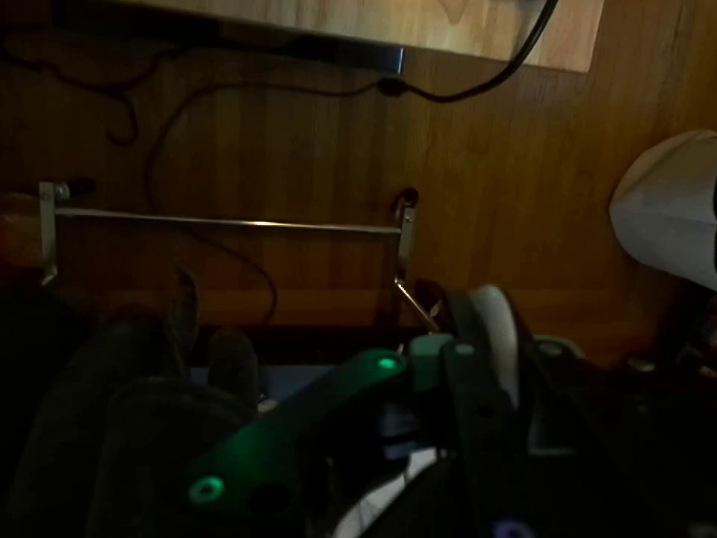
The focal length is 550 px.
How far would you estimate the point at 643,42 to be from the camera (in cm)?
134.1

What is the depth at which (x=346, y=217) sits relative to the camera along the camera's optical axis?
127.0 cm

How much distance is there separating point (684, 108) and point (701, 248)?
1.485ft

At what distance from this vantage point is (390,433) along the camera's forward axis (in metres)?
0.121

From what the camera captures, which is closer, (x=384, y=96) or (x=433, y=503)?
(x=433, y=503)

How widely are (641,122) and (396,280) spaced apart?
77.9 centimetres

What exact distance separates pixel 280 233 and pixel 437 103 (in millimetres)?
463

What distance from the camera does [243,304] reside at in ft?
4.161

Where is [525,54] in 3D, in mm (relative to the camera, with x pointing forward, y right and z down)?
(500, 153, -197)

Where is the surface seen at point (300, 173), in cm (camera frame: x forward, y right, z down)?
(120.8, -12.6, -20.9)

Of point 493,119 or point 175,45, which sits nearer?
point 175,45

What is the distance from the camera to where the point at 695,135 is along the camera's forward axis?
1370 mm

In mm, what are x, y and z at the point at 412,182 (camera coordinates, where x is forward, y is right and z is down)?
(1287, 128, -203)

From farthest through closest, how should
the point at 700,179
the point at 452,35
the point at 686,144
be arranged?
1. the point at 686,144
2. the point at 700,179
3. the point at 452,35

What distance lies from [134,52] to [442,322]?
3.594ft

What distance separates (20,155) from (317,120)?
22.67 inches

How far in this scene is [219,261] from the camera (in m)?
1.224

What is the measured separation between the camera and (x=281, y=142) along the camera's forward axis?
1176mm

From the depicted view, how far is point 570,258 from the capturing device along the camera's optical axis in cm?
147.9

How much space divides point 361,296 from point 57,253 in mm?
654

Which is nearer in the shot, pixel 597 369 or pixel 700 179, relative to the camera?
pixel 597 369

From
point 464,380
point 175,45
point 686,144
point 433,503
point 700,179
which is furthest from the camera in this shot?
point 686,144

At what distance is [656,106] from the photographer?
1407 mm
